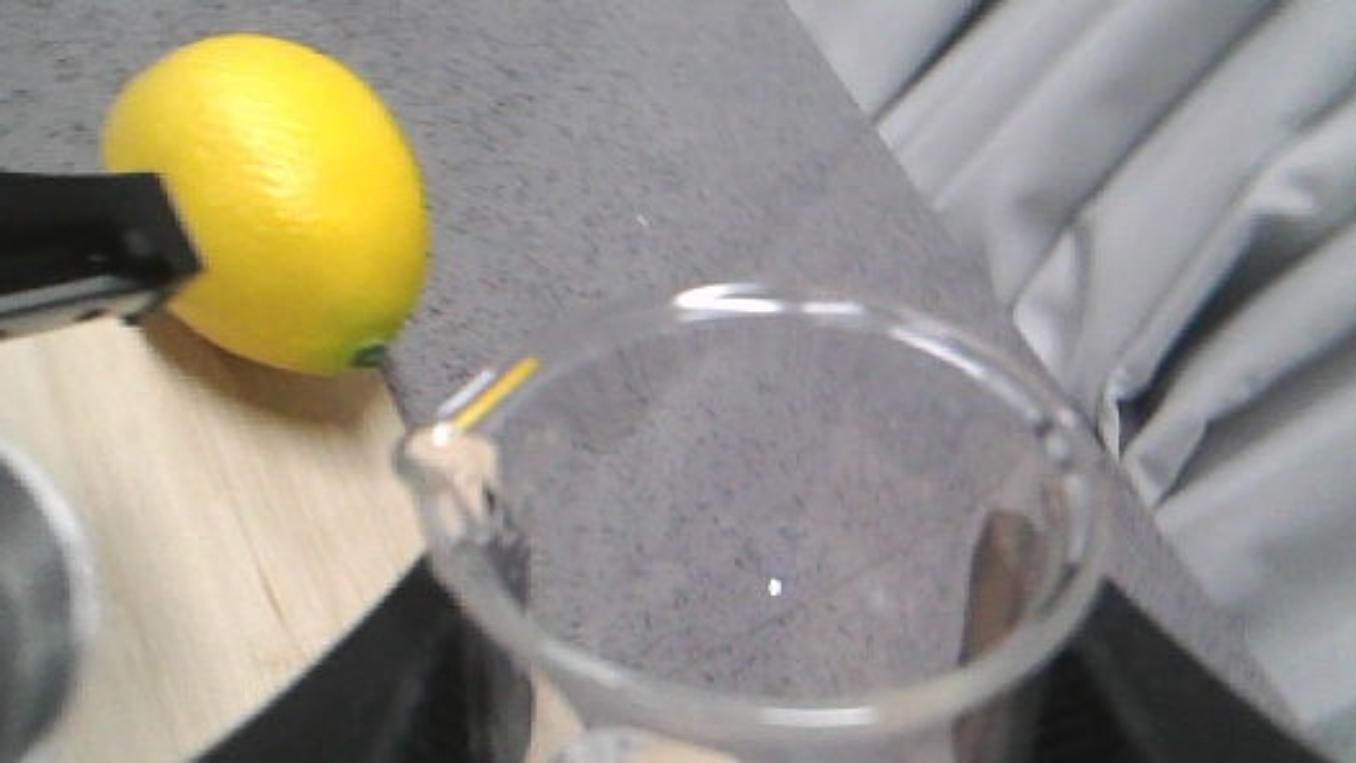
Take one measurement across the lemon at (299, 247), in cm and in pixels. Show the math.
Real size ≈ 8.0 cm
Edges: (206, 39), (351, 364)
Size in the image = √((351 − 206)² + (364 − 39)²) = 356 px
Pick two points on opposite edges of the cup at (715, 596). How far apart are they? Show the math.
Real size ≈ 4.4 cm
Edges: (455, 596), (1091, 596)
Size in the image = 1091 − 455 = 636 px
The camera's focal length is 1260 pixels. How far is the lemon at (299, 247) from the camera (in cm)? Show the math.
Distance from the camera = focal length × real size ÷ size in the image = 1260 × 8.0 ÷ 356 = 28.3 cm
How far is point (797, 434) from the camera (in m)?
0.12
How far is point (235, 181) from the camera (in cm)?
26.9
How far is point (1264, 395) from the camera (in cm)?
52.2
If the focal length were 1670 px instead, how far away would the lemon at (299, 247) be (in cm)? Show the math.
Distance from the camera = focal length × real size ÷ size in the image = 1670 × 8.0 ÷ 356 = 37.5 cm
